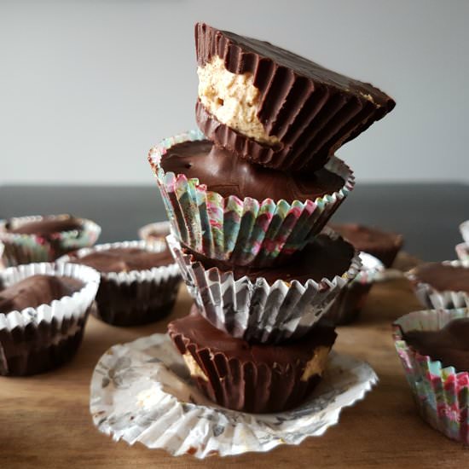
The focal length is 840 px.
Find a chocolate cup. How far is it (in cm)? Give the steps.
Position in the image: (289, 101)
Opposite edges: (199, 64), (361, 132)
Size in pixels = √((361 − 199)² + (132 − 64)²) = 176 px
Actual size ≈ 5.4 cm
Depth = focal length × actual size / size in pixels = 840 × 5.4 / 176 = 25.8 cm
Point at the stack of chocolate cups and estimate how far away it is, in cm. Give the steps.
Position in the image: (261, 218)
Opposite edges: (251, 409), (268, 44)
Size in pixels = √((268 − 251)² + (409 − 44)²) = 365 px
Actual size ≈ 11.9 cm
Depth = focal length × actual size / size in pixels = 840 × 11.9 / 365 = 27.4 cm
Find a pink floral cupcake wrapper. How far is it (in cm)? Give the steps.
Position in the image: (244, 216)
Opposite edges: (164, 200), (322, 226)
Size in pixels = √((322 − 164)² + (226 − 200)²) = 160 px
Actual size ≈ 5.2 cm
Depth = focal length × actual size / size in pixels = 840 × 5.2 / 160 = 27.3 cm
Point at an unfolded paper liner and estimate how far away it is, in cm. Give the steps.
Position in the image: (194, 421)
Opposite edges: (89, 401), (361, 398)
Size in pixels = √((361 − 89)² + (401 − 398)²) = 272 px
Actual size ≈ 9.4 cm
Depth = focal length × actual size / size in pixels = 840 × 9.4 / 272 = 29.0 cm
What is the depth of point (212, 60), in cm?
25.8
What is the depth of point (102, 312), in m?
0.378
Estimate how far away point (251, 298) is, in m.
0.277
